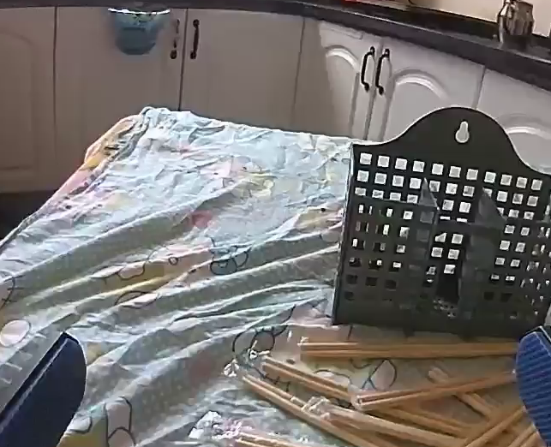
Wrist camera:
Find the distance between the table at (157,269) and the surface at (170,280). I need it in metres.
0.016 metres.
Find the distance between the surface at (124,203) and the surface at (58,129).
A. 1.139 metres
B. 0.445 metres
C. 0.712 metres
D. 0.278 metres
A
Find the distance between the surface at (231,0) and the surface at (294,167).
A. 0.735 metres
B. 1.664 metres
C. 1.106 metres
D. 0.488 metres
C
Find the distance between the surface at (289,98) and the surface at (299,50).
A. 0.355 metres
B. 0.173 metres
B
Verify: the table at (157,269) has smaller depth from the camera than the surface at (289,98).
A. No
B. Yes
B
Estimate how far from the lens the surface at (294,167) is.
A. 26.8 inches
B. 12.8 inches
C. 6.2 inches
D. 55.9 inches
A
